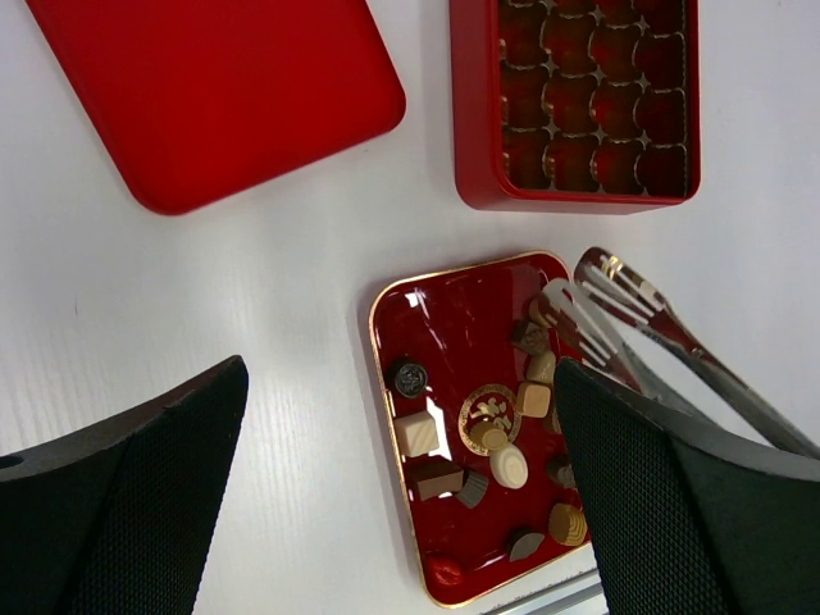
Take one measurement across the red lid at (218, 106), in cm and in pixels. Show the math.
Real size ~ 19.3 cm
Opposite edges: (85, 106), (404, 106)
Size in the image = 404 - 85 = 319 px
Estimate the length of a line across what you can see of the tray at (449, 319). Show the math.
Real size ~ 23.6 cm
Opposite edges: (461, 269), (522, 574)
Size in the image = sqrt((522 - 461)**2 + (574 - 269)**2) = 311 px
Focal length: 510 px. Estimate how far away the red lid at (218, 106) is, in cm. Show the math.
Depth = focal length * real size / size in the image = 510 * 19.3 / 319 = 30.9 cm
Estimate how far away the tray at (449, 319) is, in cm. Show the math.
Depth = focal length * real size / size in the image = 510 * 23.6 / 311 = 38.7 cm
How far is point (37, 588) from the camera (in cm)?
6.7
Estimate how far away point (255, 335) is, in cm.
32.0
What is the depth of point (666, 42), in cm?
38.3
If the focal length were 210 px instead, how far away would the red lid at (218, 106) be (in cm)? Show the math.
Depth = focal length * real size / size in the image = 210 * 19.3 / 319 = 12.7 cm
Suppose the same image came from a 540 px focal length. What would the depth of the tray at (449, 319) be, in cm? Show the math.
Depth = focal length * real size / size in the image = 540 * 23.6 / 311 = 41.0 cm
